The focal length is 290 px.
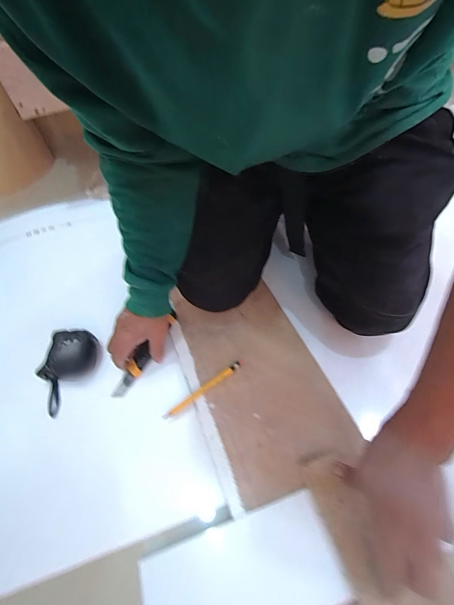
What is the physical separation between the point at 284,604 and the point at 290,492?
0.334 feet

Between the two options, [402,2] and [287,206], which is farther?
[287,206]

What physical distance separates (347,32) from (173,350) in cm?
45.1

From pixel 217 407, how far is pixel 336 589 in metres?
0.236

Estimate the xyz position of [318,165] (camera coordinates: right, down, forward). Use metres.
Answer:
(0.125, -0.186, 0.397)

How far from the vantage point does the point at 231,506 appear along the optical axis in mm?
369

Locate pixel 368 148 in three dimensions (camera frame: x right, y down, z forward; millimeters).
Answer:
(180, -196, 372)

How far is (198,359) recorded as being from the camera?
0.490 meters

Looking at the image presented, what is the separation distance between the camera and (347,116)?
0.295 meters

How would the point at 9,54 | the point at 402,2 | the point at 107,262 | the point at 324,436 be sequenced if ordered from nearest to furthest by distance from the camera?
the point at 402,2 < the point at 324,436 < the point at 9,54 < the point at 107,262

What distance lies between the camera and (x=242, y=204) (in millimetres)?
437

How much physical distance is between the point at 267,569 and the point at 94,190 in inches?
35.44

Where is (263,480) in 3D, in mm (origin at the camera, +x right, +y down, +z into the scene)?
(48, 233, 382)

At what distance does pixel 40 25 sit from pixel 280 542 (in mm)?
519

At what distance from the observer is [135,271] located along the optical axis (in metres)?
0.420

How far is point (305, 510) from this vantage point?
13.97 inches

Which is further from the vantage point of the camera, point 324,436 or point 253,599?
point 324,436

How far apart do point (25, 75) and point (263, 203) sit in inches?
23.29

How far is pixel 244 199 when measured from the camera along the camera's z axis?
433 mm

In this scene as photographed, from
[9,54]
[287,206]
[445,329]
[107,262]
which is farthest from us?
[107,262]

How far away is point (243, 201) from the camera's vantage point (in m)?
0.435

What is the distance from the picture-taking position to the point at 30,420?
583 millimetres

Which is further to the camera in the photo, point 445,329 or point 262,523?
point 262,523
